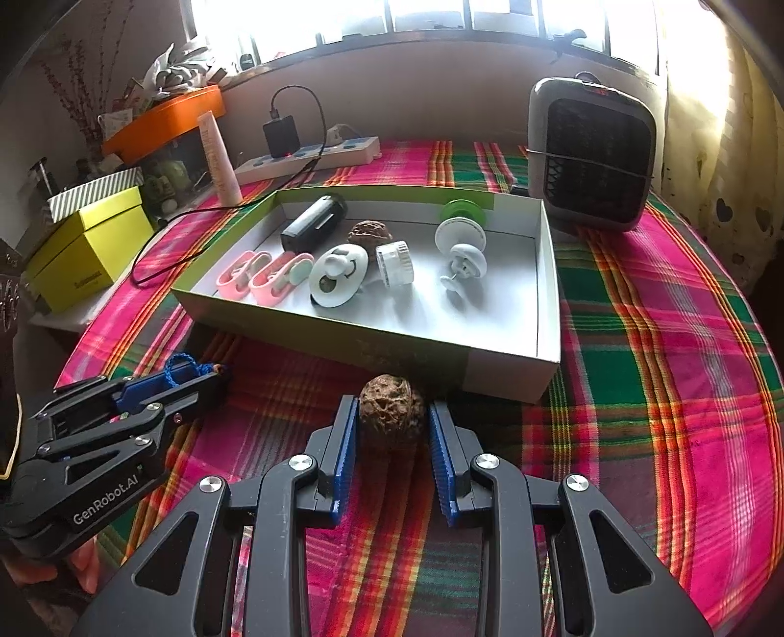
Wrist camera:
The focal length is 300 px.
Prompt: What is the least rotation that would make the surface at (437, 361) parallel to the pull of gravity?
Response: 1°.

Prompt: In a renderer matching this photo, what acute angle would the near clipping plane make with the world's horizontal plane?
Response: 43°.

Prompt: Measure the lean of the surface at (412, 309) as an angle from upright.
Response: 90°.

